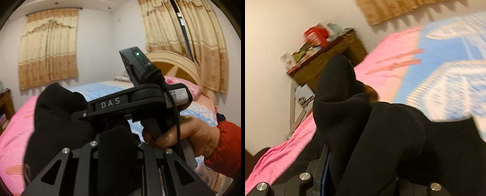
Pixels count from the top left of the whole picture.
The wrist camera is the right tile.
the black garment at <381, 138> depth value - 0.08 m.
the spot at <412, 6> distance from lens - 1.44 m.
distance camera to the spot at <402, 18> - 1.66 m.
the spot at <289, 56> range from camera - 1.63 m.
